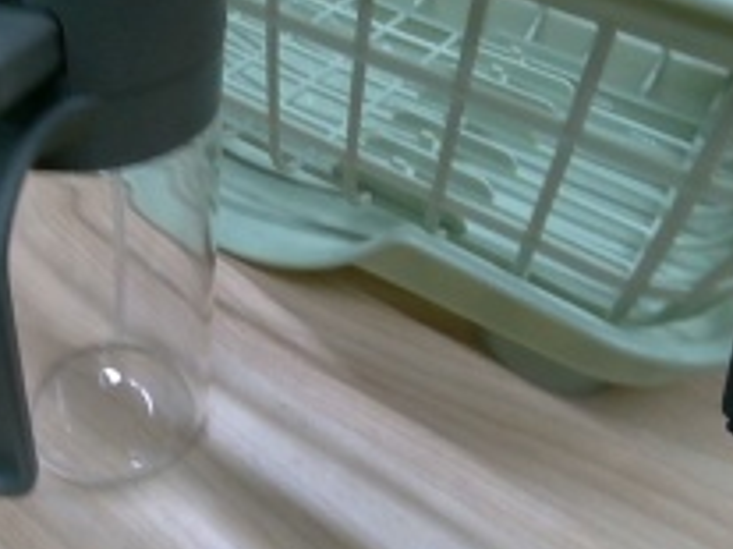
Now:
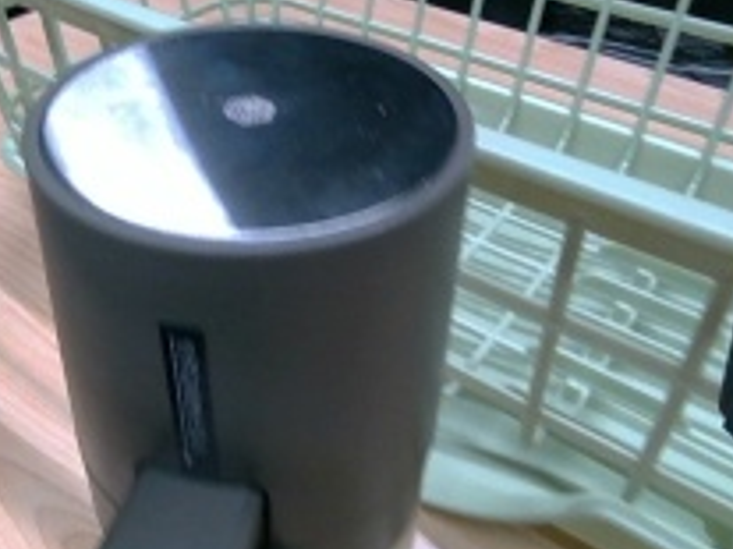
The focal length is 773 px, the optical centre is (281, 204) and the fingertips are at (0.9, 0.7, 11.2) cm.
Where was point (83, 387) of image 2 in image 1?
out of view
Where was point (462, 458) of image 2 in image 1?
[301, 231]
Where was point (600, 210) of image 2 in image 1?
out of view
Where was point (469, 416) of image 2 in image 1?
[313, 202]
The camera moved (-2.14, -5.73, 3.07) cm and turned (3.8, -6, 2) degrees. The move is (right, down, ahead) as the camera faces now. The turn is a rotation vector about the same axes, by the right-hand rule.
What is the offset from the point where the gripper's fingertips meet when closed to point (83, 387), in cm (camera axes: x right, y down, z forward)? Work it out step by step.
Match in image 1: out of view, so can't triangulate
Depth by eye ≈ 10.1 cm
Right of the camera = (x - centre x) * depth / focal length = (83 - 281) * 10.1 / 773 = -2.6 cm
Down from the camera = (y - centre y) * depth / focal length = (387 - 204) * 10.1 / 773 = 2.4 cm
From the fingertips = (right, down, depth) - fingertips = (-2.6, 2.4, 10.1) - (0.9, 0.7, 11.2) = (-3.5, 1.7, -1.1) cm
Between the fingers? maybe
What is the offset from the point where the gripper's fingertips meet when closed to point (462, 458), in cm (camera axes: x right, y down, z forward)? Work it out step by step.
Match in image 1: (301, 231)
Lens distortion: small
Without the rotation = (301, 231) rotated by (-3.8, 6, -2) degrees = (385, 281)
Shift in y = 281 - 458 = -177 px
Pixels from centre = 281 - 204 = 77 px
Depth = (focal length * move down - pixels from centre * move ahead) / shift = (773 * (-5.73) - 77 * 3.07) / (-177) = (-4429.29 - 236.39) / (-177) = -4665.68 / (-177) = 26.4 cm
Right of the camera = (x - centre x) * depth / focal length = (462 - 281) * 26.4 / 773 = 6.2 cm
Down from the camera = (y - centre y) * depth / focal length = (458 - 204) * 26.4 / 773 = 8.7 cm
From the fingertips = (right, down, depth) - fingertips = (6.2, 8.7, 26.4) - (0.9, 0.7, 11.2) = (5.3, 8.0, 15.2) cm
Between the fingers? no
